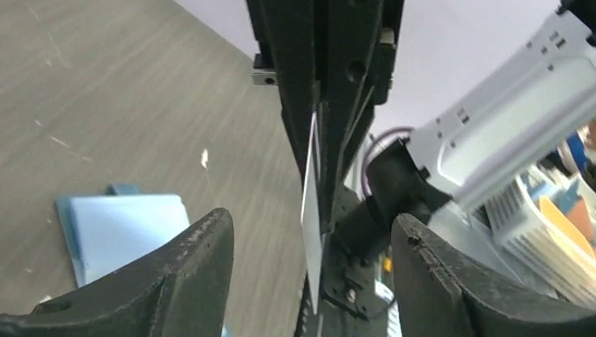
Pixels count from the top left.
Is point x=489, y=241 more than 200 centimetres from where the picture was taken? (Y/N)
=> N
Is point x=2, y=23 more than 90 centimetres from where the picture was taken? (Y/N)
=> N
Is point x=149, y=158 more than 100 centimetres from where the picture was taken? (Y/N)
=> N
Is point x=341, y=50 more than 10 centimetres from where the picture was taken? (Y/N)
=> Y
